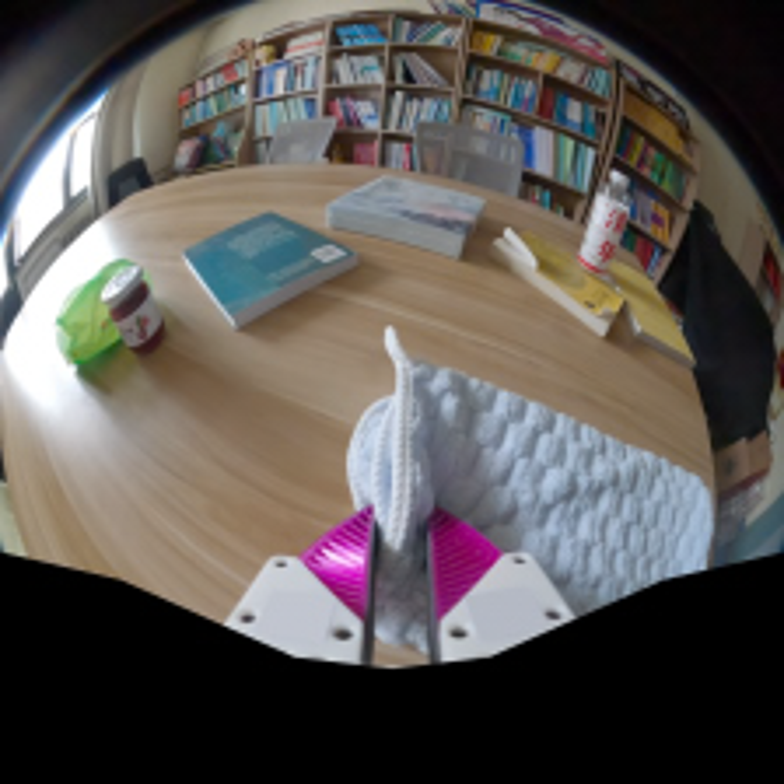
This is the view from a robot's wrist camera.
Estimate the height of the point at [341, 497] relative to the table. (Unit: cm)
0.0 cm.

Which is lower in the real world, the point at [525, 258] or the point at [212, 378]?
The point at [212, 378].

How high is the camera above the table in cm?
20.6 cm.

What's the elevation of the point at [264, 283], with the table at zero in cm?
1.8 cm.

